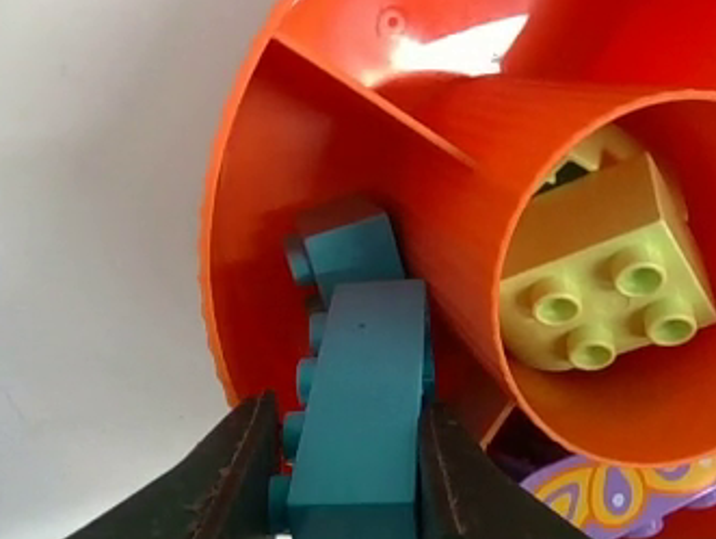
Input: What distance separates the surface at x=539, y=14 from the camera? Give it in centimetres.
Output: 21.2 centimetres.
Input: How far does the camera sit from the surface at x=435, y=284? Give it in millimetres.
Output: 171 millimetres.
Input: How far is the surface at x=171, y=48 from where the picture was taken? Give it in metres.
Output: 0.222 metres.
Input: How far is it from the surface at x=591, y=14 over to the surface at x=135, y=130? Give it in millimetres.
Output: 120 millimetres.
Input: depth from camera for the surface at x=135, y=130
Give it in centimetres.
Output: 22.6 centimetres.
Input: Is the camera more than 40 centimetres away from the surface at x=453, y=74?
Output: Nope.
